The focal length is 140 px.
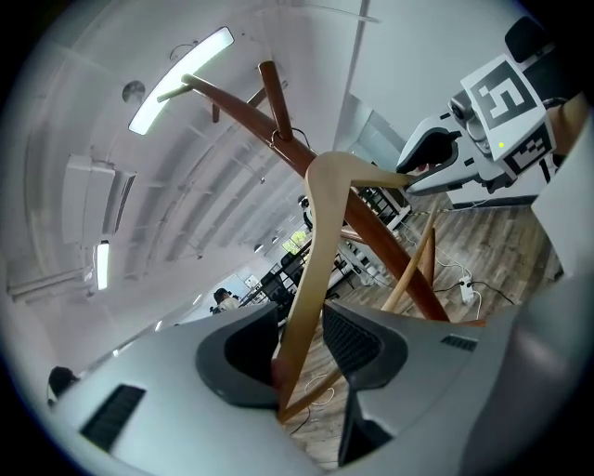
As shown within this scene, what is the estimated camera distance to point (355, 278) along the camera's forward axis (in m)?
2.285

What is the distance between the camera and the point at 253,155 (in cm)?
314.2

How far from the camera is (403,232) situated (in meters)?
2.143

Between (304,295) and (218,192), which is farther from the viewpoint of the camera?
(218,192)

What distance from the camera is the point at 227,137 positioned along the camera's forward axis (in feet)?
6.465

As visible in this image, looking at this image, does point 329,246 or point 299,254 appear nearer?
point 329,246

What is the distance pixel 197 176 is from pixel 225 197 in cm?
137.1

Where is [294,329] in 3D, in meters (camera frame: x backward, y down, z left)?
(-0.091, 0.067, 0.003)

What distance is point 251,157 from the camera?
3.142 m

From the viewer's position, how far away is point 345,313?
72 millimetres

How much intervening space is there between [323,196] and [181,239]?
169.32 inches

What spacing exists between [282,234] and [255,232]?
92.8 centimetres

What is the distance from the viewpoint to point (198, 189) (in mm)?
2574

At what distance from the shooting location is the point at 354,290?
2063 mm

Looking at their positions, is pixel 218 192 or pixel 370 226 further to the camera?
pixel 218 192

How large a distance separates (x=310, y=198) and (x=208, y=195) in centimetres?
371.7

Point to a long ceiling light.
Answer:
(175,80)

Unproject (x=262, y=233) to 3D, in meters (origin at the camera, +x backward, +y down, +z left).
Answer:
(-4.707, -0.092, 1.245)
